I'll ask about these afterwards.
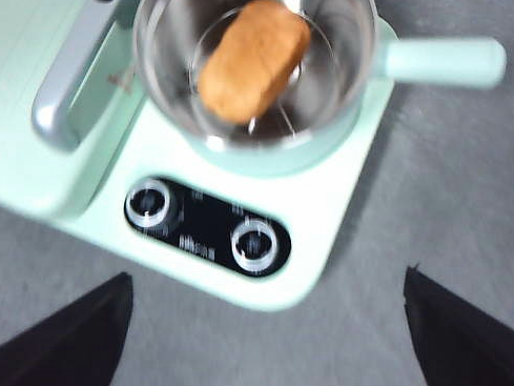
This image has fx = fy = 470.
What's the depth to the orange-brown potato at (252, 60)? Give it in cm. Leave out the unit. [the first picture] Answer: 29.4
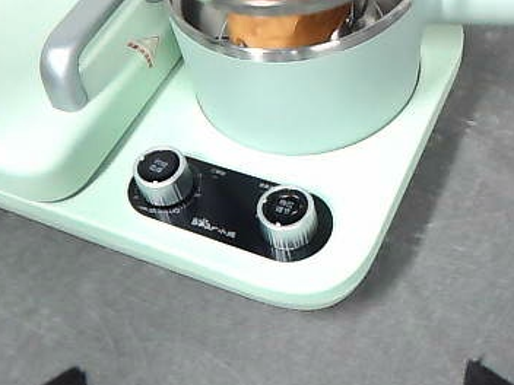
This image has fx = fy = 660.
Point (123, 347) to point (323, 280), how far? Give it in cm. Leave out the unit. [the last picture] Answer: 14.1
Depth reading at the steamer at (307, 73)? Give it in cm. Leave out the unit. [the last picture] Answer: 35.9
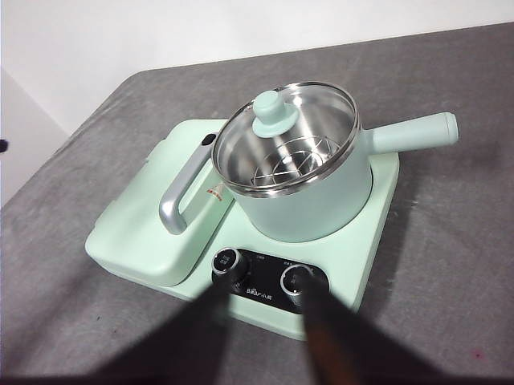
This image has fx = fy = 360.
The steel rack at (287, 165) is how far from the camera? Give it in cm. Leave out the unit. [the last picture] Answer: 36.7
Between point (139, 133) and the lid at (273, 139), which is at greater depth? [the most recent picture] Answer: point (139, 133)
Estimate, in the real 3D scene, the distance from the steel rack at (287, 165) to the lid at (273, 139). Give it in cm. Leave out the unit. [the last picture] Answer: 3.1
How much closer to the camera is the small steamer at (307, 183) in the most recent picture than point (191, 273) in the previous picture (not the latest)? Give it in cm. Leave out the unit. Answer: 7.4
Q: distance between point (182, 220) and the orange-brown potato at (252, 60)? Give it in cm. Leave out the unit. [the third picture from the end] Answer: 13.5
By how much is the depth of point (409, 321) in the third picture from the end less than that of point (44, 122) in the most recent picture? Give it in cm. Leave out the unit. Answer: 115.3
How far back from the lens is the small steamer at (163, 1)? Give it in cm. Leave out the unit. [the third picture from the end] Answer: 29.9
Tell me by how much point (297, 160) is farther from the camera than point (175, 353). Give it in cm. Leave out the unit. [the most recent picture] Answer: 29.2
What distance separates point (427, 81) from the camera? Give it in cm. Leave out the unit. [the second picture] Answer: 43.8
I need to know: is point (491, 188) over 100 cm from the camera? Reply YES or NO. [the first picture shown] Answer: NO
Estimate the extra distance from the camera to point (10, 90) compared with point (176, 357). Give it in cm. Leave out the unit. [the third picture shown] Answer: 110.5
